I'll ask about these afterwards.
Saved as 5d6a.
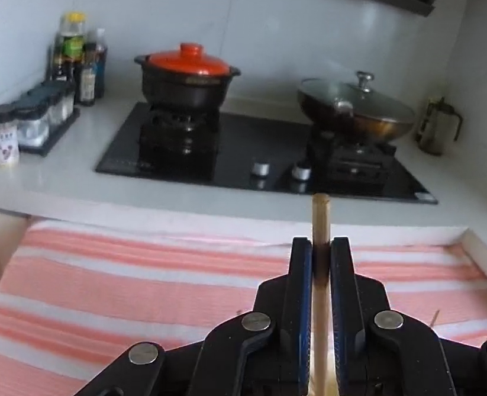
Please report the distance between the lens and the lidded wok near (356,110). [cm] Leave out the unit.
75.3
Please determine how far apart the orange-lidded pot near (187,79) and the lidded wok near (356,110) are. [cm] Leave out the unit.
37.1
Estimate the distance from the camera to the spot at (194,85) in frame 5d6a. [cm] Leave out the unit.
74.8
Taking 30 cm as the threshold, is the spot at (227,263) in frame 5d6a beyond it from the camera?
Yes
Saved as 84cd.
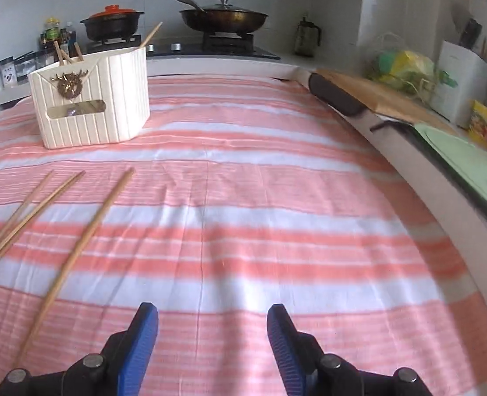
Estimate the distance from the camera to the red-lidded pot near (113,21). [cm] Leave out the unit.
75.0
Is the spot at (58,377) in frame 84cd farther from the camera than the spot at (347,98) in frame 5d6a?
No
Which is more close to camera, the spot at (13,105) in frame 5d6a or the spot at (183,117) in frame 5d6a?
spot at (13,105) in frame 5d6a
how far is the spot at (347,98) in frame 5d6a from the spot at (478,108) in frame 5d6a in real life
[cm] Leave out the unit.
49.7
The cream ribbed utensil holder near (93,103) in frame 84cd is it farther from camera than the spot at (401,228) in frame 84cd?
Yes
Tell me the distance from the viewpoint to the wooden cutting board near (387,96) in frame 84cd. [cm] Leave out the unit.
46.8
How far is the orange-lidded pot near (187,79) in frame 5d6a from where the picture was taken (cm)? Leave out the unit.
73.4
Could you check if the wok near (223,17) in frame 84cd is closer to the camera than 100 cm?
Yes
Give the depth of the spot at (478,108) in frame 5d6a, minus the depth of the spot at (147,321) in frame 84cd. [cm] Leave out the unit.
84.1
